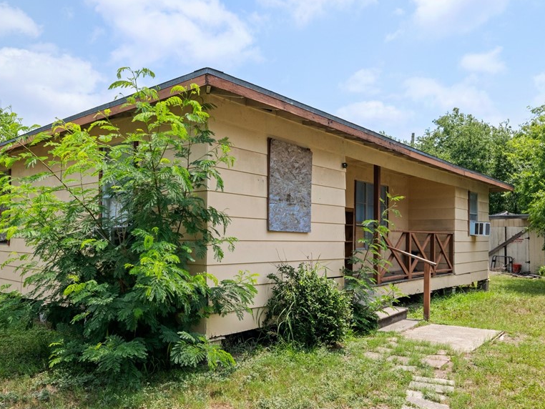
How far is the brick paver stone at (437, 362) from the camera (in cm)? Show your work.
Edge pixels: (422, 359), (449, 362)
Physical size ≈ 27.3 cm
Size in pixels = √((449 - 422)² + (362 - 359)²) = 27 px
Focal length ≈ 430 px
Distance from the camera = focal length · physical size / size in pixels = 430 · 27.3 / 27 = 434.8 cm
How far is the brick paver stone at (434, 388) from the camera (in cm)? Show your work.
Edge pixels: (408, 385), (453, 390)
Physical size ≈ 37.8 cm
Size in pixels = √((453 - 408)² + (390 - 385)²) = 45 px
Distance from the camera = focal length · physical size / size in pixels = 430 · 37.8 / 45 = 361.2 cm
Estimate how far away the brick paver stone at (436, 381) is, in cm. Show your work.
Edge pixels: (412, 377), (454, 383)
Physical size ≈ 37.2 cm
Size in pixels = √((454 - 412)² + (383 - 377)²) = 42 px
Distance from the camera = focal length · physical size / size in pixels = 430 · 37.2 / 42 = 380.9 cm
